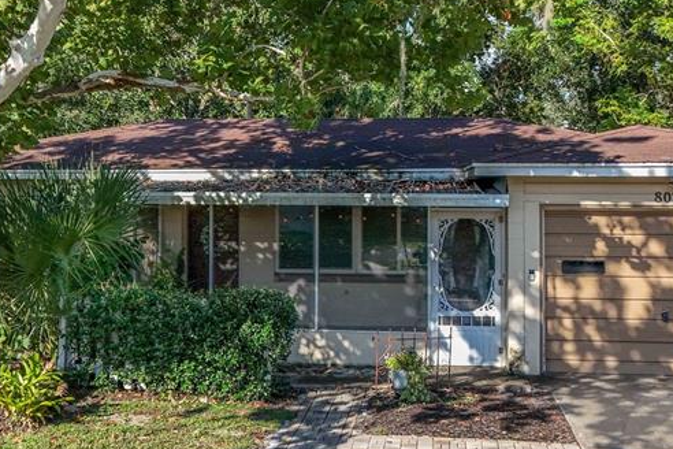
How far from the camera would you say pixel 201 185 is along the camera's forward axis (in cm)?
1157

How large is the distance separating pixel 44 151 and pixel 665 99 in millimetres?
16954

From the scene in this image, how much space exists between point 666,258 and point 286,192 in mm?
5181

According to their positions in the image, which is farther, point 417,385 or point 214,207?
point 214,207

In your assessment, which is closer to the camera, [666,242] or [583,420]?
[583,420]

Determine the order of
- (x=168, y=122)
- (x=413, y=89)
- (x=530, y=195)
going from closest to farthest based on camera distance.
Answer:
(x=530, y=195)
(x=168, y=122)
(x=413, y=89)

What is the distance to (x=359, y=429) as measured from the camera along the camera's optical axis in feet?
27.4

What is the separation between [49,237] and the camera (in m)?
8.96

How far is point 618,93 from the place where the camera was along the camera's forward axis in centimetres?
2276

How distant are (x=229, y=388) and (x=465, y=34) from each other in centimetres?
481

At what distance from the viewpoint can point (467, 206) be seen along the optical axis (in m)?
10.9

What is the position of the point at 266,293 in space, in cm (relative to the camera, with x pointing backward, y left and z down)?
(-962, 84, 81)

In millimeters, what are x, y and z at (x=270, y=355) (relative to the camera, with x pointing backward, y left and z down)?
(-9400, 773, 1503)

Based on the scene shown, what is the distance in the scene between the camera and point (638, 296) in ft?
36.3

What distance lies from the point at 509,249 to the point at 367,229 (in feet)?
7.90

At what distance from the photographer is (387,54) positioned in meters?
8.85

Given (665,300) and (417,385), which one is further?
(665,300)

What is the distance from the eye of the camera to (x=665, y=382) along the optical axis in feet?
34.7

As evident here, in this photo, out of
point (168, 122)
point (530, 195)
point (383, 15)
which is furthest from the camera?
point (168, 122)

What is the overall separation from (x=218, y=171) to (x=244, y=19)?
2.59 m

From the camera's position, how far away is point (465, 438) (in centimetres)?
808

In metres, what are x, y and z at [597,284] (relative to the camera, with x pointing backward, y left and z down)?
(-11.11, -3.52, 0.80)

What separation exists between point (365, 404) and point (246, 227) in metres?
4.25
